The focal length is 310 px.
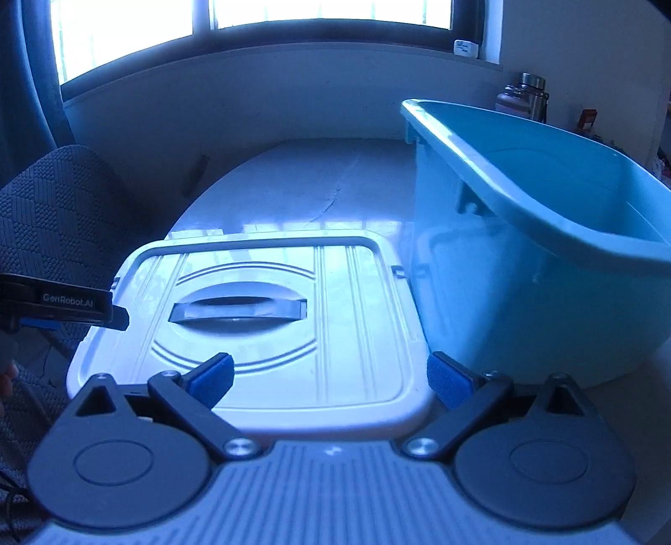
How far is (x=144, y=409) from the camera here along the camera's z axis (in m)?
0.074

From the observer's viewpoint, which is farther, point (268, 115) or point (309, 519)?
point (268, 115)

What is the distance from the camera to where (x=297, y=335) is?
0.890ft

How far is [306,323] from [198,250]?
199 millimetres

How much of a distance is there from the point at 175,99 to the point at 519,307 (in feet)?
2.594

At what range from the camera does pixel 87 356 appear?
239mm

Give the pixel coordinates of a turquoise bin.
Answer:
(545, 252)

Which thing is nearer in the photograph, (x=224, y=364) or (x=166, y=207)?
(x=224, y=364)

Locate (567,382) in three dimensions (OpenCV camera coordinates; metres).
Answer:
(0.068, 0.028, 0.073)

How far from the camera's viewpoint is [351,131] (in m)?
0.672

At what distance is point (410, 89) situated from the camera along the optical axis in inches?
23.91

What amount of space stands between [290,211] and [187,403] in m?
0.433

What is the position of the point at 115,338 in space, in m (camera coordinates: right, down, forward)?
(-0.233, 0.051, 0.260)

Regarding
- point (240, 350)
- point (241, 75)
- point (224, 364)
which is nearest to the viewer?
point (224, 364)

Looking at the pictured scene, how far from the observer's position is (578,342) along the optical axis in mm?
159

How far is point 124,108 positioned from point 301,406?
0.815 metres

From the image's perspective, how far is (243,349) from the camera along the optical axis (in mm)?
258

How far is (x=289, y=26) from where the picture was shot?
0.583 m
